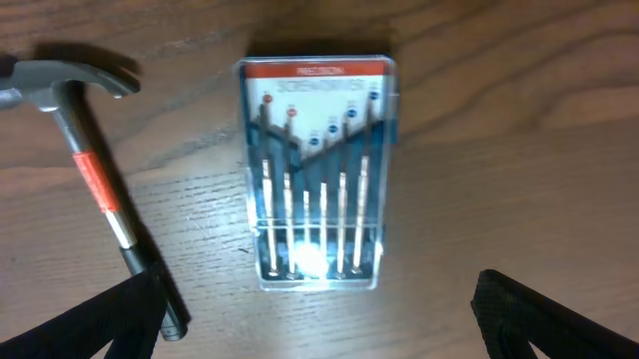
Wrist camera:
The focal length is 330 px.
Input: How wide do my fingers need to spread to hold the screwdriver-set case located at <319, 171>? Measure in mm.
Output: 72
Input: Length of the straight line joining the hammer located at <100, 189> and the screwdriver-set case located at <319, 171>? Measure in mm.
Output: 113
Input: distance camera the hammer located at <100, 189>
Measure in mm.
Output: 166
